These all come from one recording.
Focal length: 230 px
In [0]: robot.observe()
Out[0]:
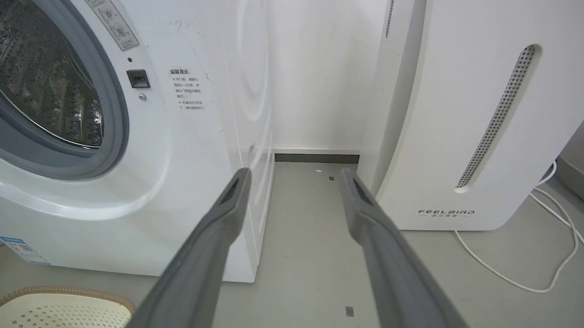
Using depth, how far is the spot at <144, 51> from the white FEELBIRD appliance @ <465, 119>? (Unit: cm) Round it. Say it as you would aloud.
Fifty-three centimetres
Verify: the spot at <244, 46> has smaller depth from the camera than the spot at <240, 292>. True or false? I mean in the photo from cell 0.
True
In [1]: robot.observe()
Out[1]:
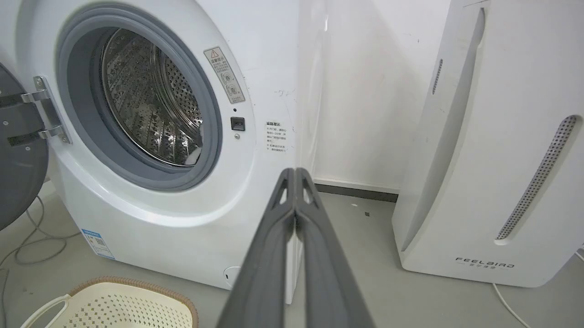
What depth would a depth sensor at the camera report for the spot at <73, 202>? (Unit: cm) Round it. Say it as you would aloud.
Fifty-five centimetres
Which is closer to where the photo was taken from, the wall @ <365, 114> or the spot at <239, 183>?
The spot at <239, 183>
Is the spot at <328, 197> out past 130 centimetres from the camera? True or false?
False
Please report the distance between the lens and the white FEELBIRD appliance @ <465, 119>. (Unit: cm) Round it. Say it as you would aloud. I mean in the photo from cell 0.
Forty-two centimetres
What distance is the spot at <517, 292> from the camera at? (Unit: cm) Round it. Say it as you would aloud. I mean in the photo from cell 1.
Fifty-nine centimetres
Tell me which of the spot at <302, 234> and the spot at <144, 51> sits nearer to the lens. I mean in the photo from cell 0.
The spot at <144, 51>
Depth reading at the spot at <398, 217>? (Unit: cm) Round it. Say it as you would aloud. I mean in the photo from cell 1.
Seventy-three centimetres
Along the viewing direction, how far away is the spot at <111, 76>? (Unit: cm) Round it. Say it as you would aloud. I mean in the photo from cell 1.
Fifty-one centimetres
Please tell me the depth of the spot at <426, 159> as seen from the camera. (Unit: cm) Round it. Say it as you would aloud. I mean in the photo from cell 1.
Fifty-five centimetres
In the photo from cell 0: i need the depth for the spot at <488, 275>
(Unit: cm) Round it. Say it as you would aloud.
Fifty-four centimetres
